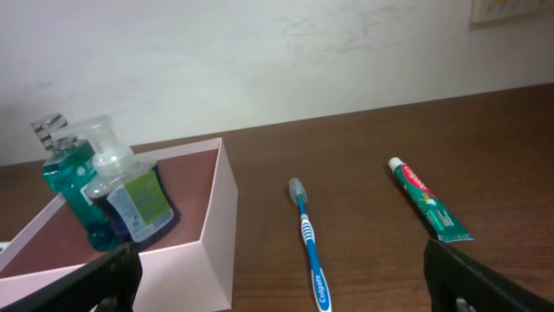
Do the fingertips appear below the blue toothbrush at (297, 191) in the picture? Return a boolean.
true

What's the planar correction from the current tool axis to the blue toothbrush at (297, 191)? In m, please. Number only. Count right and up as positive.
[0.028, -0.126]

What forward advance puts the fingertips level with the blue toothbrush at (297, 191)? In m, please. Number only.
0.246

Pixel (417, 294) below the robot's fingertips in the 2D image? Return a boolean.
true

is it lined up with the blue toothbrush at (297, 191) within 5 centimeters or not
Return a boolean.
false

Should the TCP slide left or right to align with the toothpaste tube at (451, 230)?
right

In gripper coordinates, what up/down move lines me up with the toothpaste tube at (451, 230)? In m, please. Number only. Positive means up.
-0.116

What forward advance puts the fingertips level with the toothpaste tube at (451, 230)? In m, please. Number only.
0.154

